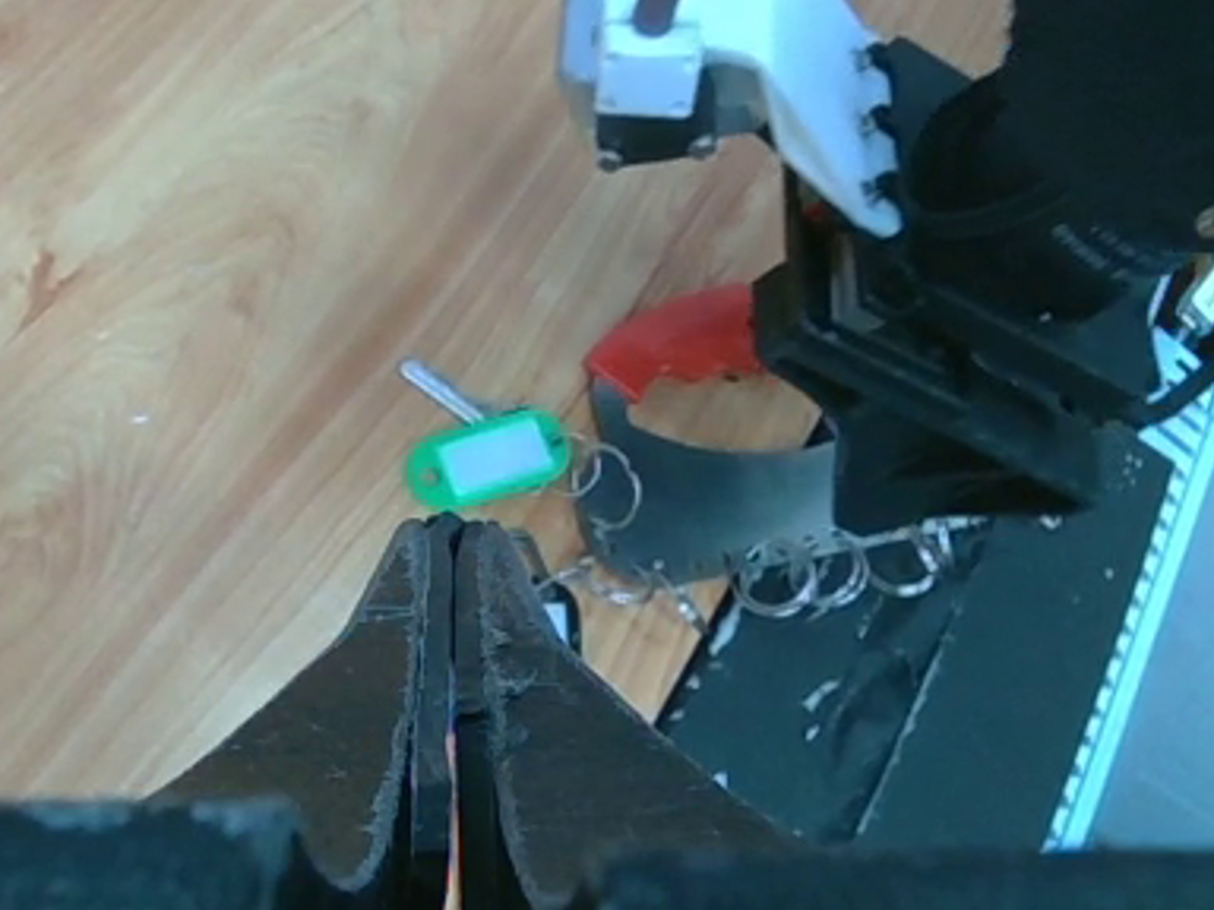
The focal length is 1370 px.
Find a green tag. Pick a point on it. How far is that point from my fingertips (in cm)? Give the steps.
Where the fingertips would meet: at (451, 553), depth ≈ 14.9 cm
Green tag: at (501, 456), depth ≈ 38.3 cm
Forward = object depth - fingertip depth = 38.3 - 14.9 = 23.4 cm
Right of the fingertips ≈ 1.2 cm
Down from the fingertips ≈ 0.0 cm
Distance = sqrt(forward^2 + right^2 + down^2) = sqrt(23.4^2 + 1.2^2 + 0.0^2) = 23.4 cm
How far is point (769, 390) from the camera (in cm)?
42.8
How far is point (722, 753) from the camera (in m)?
0.377
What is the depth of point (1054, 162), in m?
0.201
